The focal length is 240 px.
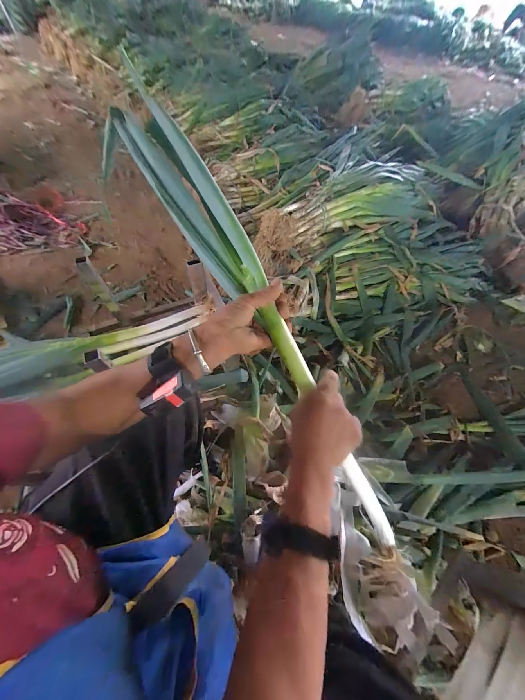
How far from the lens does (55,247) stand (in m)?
1.29

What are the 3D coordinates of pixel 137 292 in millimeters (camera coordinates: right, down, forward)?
(-578, -266, 1128)

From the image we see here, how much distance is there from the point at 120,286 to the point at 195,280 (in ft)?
1.14

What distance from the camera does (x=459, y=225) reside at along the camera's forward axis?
4.010 ft

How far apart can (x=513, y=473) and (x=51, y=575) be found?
104.3 cm

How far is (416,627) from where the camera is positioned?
0.46m

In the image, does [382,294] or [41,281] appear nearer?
[382,294]

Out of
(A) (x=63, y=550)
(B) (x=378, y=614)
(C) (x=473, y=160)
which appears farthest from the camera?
(C) (x=473, y=160)

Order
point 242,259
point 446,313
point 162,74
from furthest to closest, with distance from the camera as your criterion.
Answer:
point 162,74 → point 446,313 → point 242,259

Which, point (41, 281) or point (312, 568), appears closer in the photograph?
point (312, 568)

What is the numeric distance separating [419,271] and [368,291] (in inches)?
10.02

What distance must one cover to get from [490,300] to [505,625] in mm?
1262

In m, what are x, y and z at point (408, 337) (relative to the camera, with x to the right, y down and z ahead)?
(0.603, -0.051, 1.009)

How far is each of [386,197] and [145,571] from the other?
1.37 m

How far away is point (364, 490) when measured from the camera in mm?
386

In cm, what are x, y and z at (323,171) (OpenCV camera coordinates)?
(30.1, -88.4, 121.1)

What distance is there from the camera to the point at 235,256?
366 mm

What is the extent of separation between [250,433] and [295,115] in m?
2.05

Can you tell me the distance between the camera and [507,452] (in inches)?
31.56

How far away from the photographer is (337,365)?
87.5 cm

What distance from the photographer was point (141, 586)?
289 millimetres

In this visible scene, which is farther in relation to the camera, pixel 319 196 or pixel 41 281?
pixel 41 281

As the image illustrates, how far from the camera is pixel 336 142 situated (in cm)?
139.1
